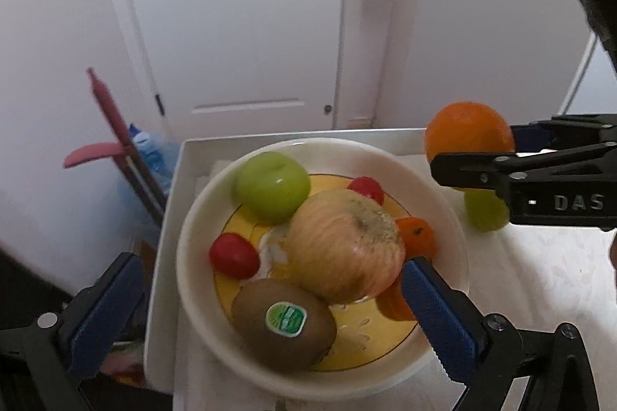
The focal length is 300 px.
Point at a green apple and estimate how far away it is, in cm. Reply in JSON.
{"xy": [271, 185], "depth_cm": 20.3}
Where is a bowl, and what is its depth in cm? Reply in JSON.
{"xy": [345, 158], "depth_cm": 25.3}
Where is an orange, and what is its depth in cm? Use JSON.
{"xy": [466, 126], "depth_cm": 14.4}
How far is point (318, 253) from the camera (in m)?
0.150
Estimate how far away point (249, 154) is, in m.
0.241
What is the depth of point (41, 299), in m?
0.304
